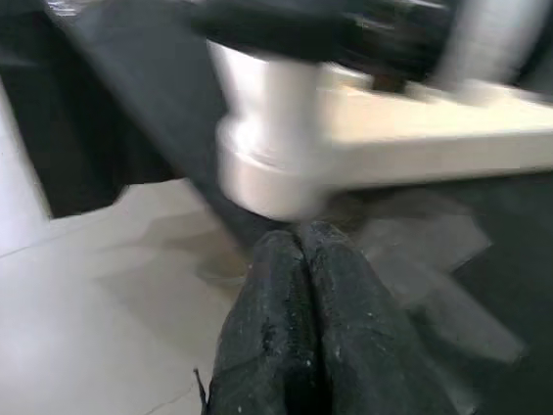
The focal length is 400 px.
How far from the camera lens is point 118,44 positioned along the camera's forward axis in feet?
1.20

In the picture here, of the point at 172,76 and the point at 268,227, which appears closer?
the point at 268,227

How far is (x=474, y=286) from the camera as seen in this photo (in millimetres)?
214

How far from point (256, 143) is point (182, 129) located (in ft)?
0.33

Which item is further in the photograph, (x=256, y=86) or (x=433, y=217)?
(x=433, y=217)

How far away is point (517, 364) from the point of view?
0.604ft

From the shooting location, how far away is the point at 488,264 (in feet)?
0.74

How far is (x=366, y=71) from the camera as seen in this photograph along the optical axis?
0.506 ft

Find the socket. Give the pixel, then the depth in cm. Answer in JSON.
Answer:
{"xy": [269, 160], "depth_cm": 20.6}

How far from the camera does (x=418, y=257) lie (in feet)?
0.73

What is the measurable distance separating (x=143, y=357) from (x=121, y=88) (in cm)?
68.1

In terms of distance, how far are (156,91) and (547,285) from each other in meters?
0.30

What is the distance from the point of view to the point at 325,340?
6.1cm

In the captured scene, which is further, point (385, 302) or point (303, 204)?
point (303, 204)

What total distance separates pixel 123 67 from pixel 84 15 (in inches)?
4.57

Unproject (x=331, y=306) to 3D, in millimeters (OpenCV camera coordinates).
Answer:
(9, 16, 65)

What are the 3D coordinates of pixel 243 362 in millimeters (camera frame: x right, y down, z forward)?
(-5, 24, 61)

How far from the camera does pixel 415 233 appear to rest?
23.7cm
